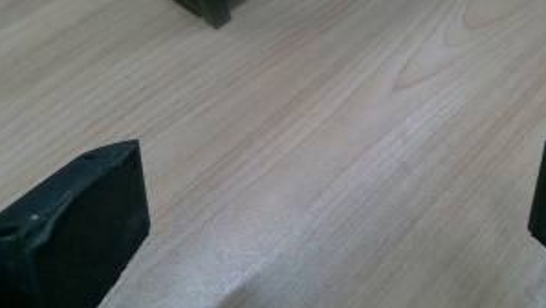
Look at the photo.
Operator: Say the depth of the table at (349, 121). In cm, please.
Robot: 15.5 cm
Operator: Say the depth of point (286, 305). In cm, please.
Robot: 12.0 cm
Operator: Say the depth of point (211, 13). In cm, please.
Robot: 19.7 cm
Operator: Say the depth of point (402, 99). In cm, please.
Robot: 15.7 cm
Operator: Say the depth of point (187, 39). In cm, please.
Robot: 20.5 cm
Operator: Say the depth of point (167, 178). In cm, please.
Robot: 15.5 cm
Operator: Depth of point (405, 160) from the viewer in cm?
Robot: 14.0 cm
